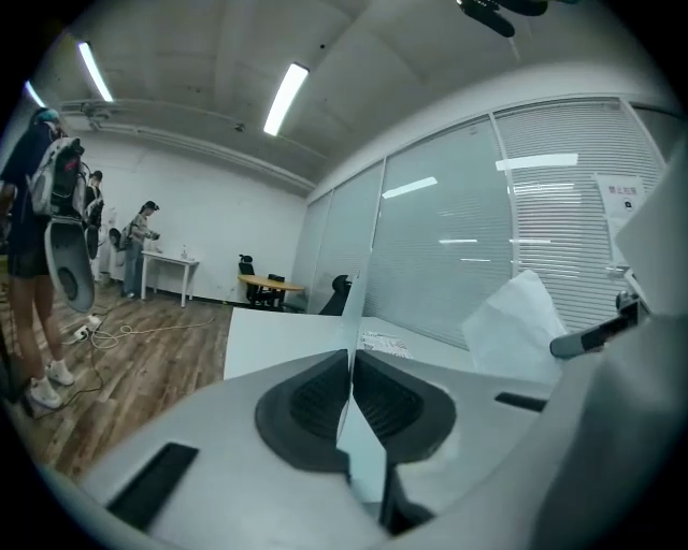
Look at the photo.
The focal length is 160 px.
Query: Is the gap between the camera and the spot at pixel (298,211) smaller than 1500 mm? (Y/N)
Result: N
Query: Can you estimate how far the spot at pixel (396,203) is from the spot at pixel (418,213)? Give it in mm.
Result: Roughly 273 mm.
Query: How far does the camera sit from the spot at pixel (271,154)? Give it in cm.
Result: It's 262.2 cm away.
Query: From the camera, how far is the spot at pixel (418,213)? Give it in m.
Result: Its depth is about 1.132 m.
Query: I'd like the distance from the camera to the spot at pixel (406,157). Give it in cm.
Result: I'd estimate 130.6 cm.
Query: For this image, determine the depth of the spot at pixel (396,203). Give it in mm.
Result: 1326 mm from the camera.
